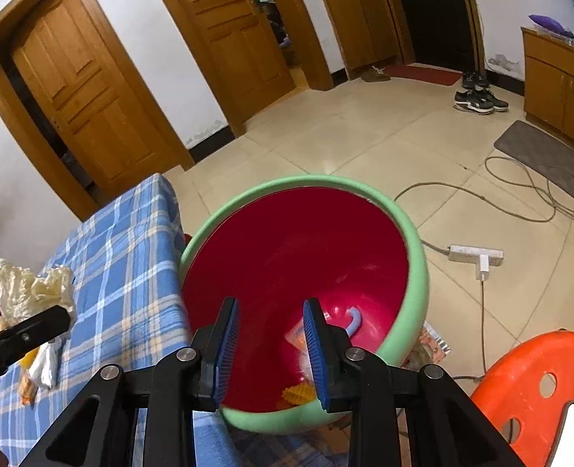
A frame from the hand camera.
Looking at this photo, is the power strip near 475,254 farther from the camera than the bin near 418,269? Reply YES or NO.
Answer: YES
Give the 3D distance separating the power strip near 475,254 and the bin near 418,269. Reply in plain English.
Answer: It comes to 66.4 cm.
With the point at 353,369 as zero, what's the depth of the point at 291,274? Reply in plain English.
Answer: Estimated 29.9 cm.
Give the depth of the point at 378,50 relative to the camera. Reply in plain English.
Answer: Close to 192.4 cm.
What distance separates the point at 413,101 from the camera? Reply in plain English.
Answer: 142.4 cm.
For this image, determine the depth of the point at 91,201. Reply in plain English.
Answer: The point at 91,201 sits about 165.6 cm away.
Need depth of the point at 285,96 from the camera. Reply in plain English.
Answer: Estimated at 217.8 cm.
